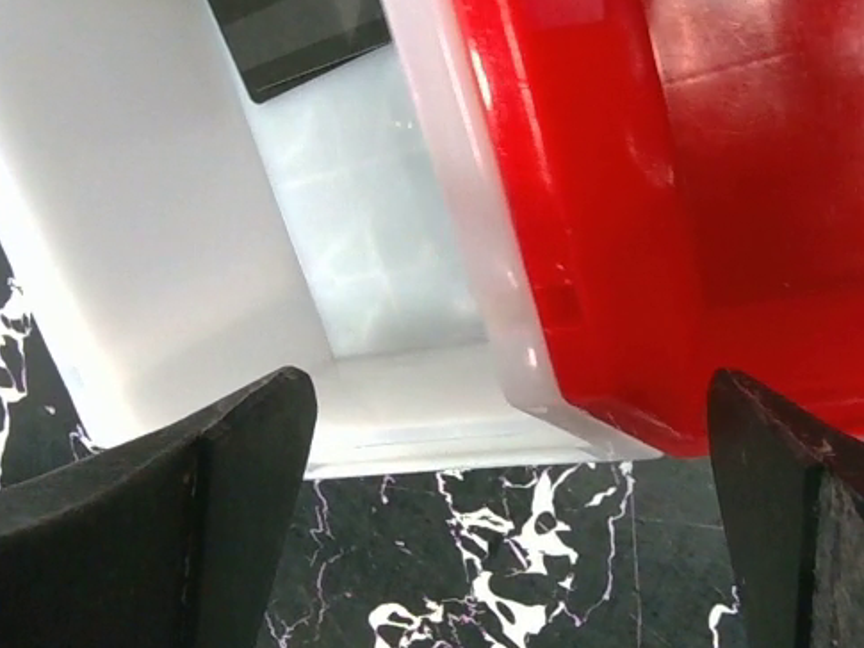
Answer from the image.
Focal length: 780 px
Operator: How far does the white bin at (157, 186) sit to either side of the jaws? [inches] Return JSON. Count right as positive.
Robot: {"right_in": -3.5}
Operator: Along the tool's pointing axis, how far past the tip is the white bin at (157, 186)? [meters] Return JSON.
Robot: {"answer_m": 0.063}
